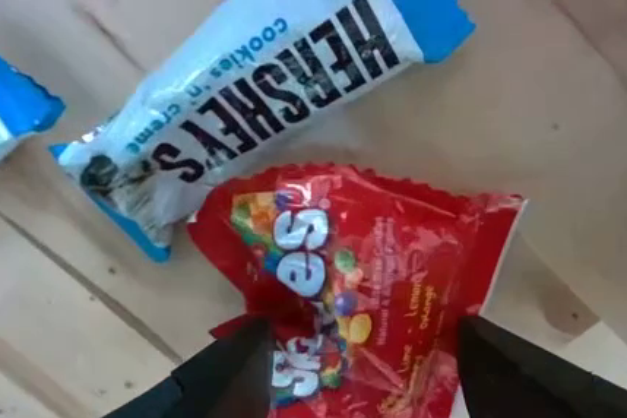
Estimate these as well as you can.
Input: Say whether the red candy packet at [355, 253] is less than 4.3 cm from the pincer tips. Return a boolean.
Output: True
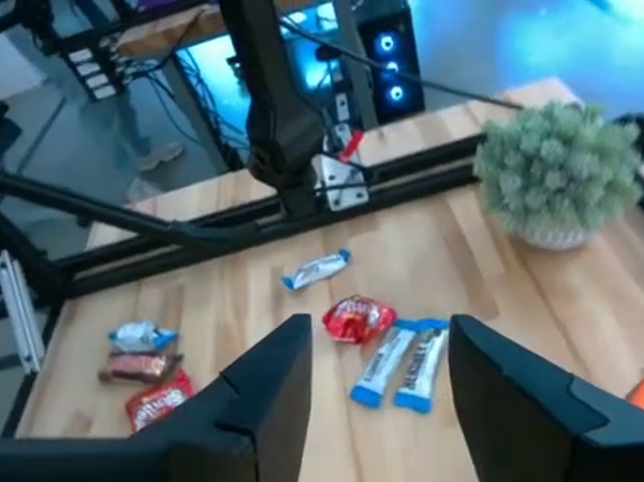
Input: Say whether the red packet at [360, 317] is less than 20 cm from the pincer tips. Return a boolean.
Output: False
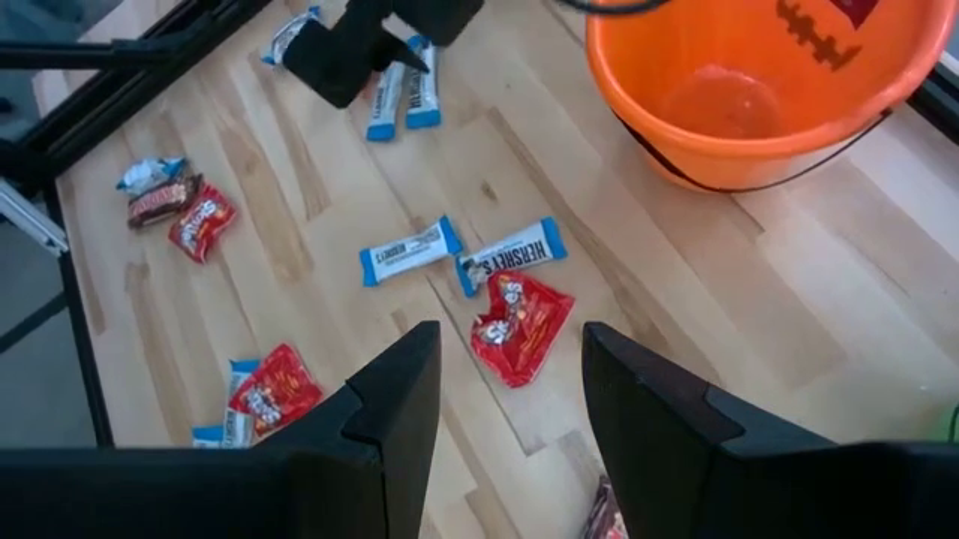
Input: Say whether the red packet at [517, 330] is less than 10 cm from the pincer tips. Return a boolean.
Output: False
